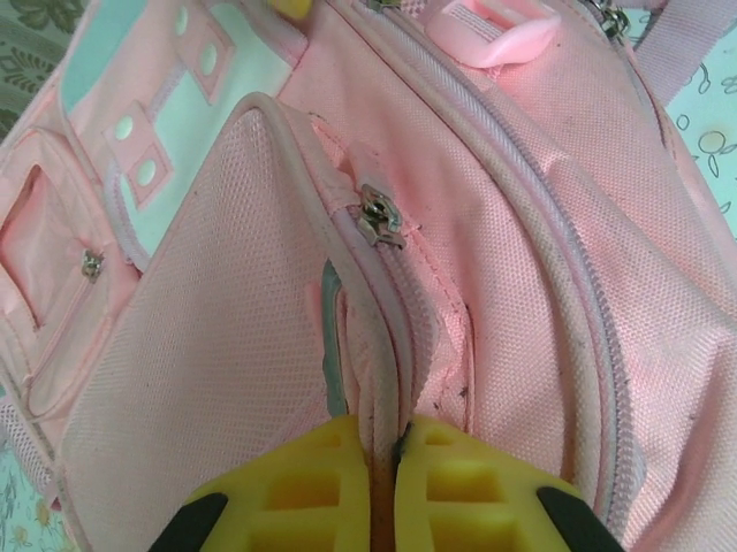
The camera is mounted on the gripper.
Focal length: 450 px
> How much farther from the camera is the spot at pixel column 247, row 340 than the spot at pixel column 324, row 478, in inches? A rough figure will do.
3
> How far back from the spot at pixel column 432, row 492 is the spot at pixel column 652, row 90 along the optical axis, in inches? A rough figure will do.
4
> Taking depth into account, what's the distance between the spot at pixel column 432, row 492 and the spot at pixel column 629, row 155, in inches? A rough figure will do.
4
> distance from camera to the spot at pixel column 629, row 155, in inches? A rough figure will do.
5
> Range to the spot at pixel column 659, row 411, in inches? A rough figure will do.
4
